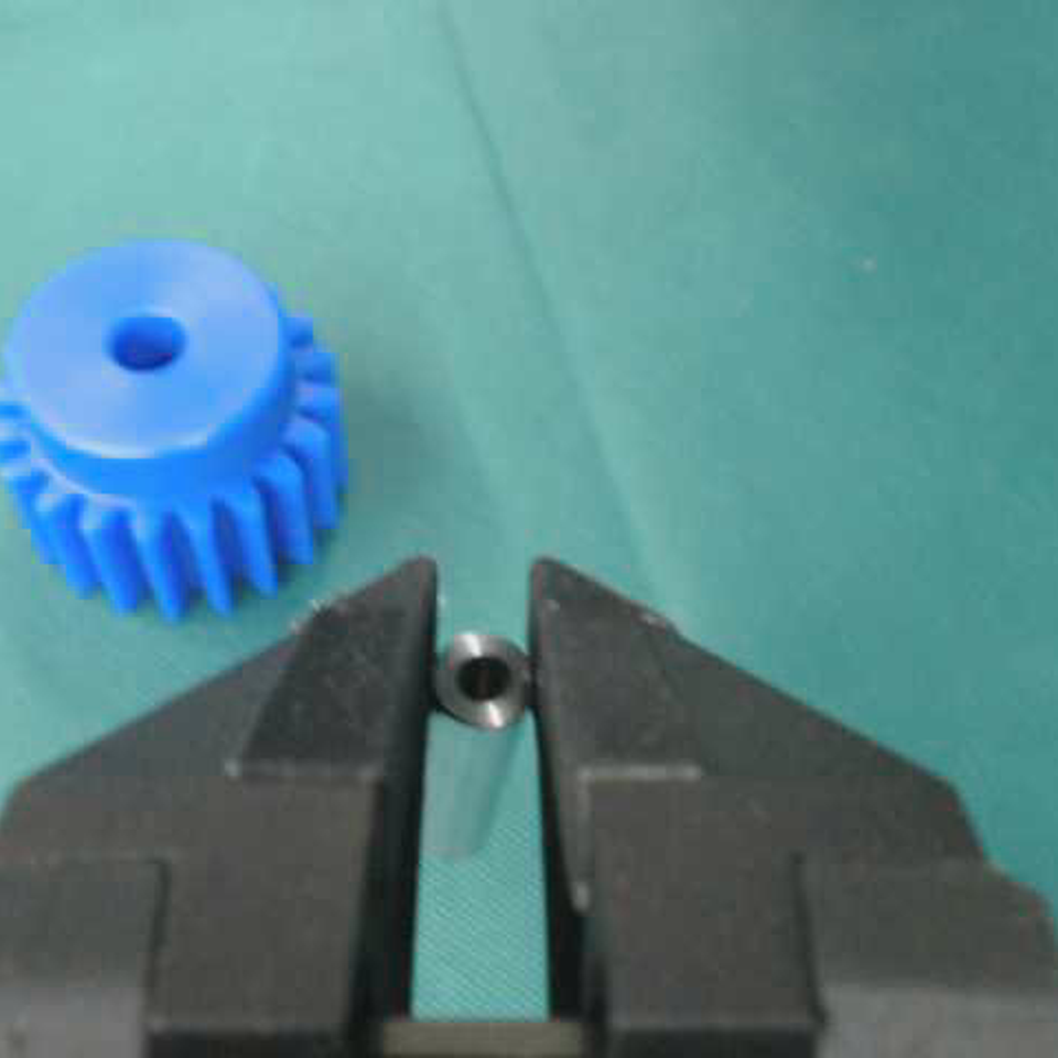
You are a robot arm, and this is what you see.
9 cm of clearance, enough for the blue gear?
yes

